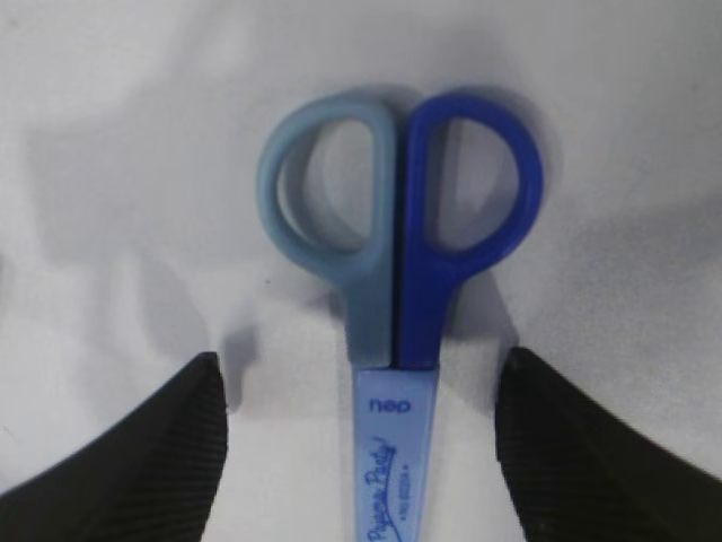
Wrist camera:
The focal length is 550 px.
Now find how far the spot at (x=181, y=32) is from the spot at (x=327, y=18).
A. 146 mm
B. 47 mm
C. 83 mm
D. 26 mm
D

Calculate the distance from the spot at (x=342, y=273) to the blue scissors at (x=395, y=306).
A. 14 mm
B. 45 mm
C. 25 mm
A

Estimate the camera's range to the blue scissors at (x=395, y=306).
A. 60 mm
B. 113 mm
B

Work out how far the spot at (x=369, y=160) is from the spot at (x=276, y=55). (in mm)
25 mm

